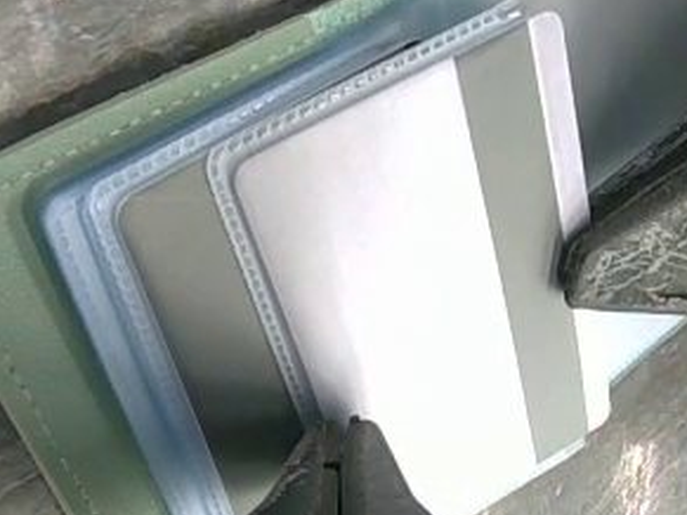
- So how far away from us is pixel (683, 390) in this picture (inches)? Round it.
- Close to 9 in.
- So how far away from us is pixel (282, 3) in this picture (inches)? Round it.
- Close to 5 in.
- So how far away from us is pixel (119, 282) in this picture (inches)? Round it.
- Close to 5 in.
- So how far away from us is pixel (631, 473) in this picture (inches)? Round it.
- Close to 9 in.
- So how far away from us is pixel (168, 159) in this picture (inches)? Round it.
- Close to 5 in.
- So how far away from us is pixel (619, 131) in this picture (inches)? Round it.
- Close to 7 in.
